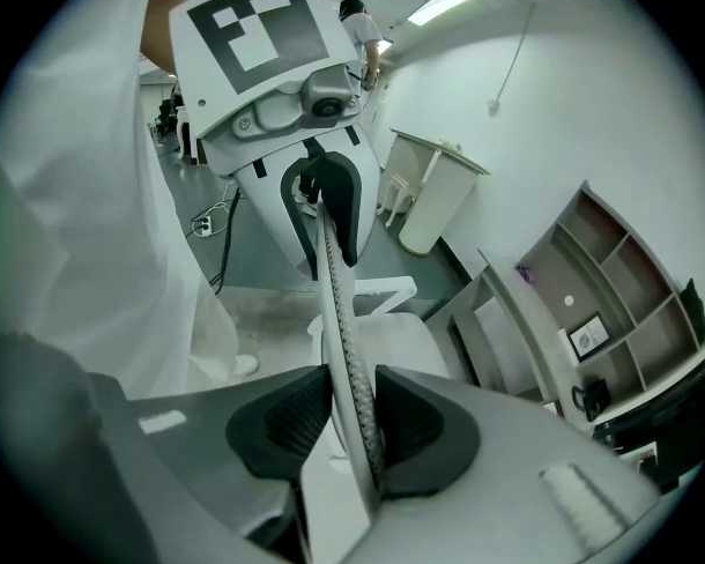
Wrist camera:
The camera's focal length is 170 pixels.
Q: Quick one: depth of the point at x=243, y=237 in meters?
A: 0.979
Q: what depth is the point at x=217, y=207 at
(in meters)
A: 1.077
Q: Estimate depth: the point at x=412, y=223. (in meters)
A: 1.231
